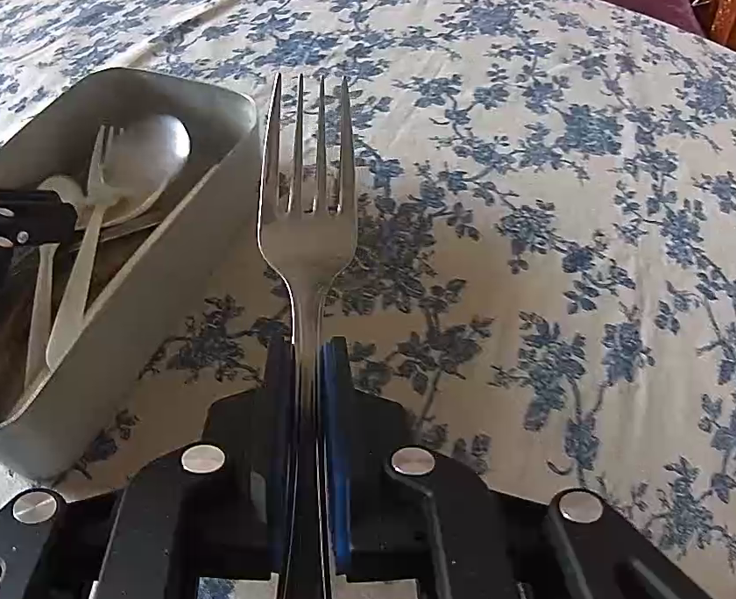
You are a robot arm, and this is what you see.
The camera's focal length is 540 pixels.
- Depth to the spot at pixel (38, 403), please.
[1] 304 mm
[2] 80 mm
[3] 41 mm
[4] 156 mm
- 4
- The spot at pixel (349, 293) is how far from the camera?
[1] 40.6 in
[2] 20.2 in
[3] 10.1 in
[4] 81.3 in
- 3
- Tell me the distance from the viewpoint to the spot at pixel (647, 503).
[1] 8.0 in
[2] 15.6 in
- 1
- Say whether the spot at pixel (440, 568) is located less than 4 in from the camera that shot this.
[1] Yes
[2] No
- 1
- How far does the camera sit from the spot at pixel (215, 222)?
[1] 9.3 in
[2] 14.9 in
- 1
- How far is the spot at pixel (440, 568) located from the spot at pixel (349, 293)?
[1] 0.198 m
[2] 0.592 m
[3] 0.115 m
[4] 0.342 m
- 1
